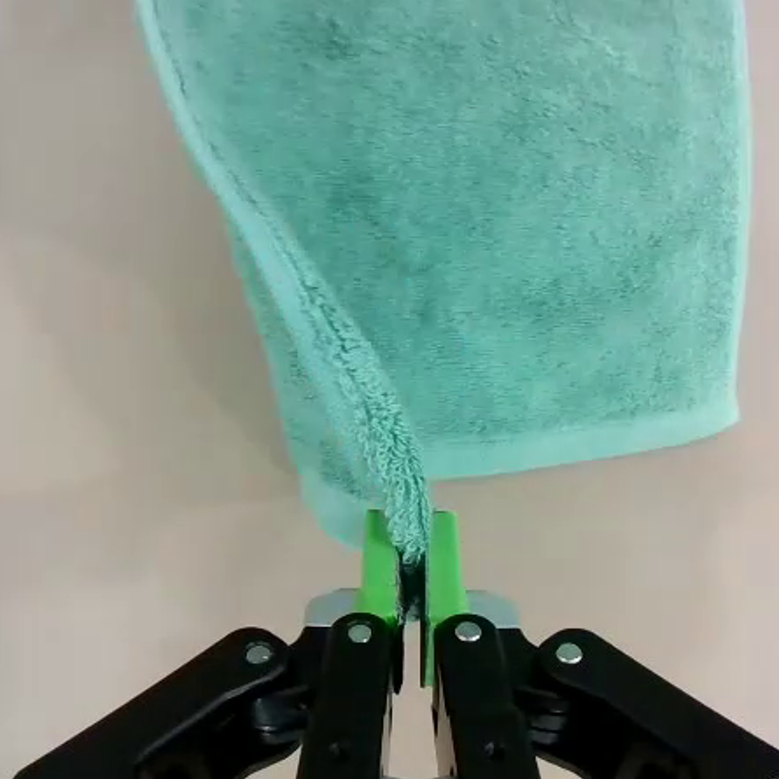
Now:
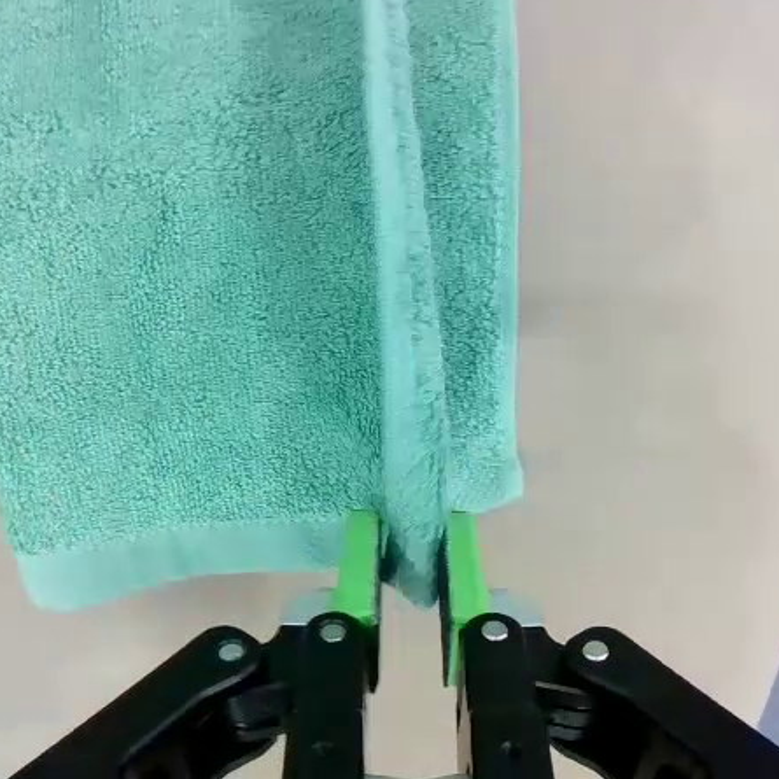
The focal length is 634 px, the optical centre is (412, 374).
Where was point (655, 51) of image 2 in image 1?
out of view
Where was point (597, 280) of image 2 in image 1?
out of view
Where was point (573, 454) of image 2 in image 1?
[763, 395]
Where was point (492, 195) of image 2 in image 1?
[737, 222]
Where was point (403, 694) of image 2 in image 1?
[642, 578]
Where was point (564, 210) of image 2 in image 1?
[769, 233]
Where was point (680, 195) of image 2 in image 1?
out of view
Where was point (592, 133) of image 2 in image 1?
out of view
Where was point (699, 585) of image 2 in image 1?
out of view
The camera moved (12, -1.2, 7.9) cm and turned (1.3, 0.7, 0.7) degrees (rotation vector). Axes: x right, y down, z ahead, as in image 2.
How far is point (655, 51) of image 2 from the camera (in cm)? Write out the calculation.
Same point in image 1: out of view, so can't triangulate
Depth ≈ 18.5 cm
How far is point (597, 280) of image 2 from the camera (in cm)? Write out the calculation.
Same point in image 1: out of view, so can't triangulate
Depth ≈ 19.9 cm
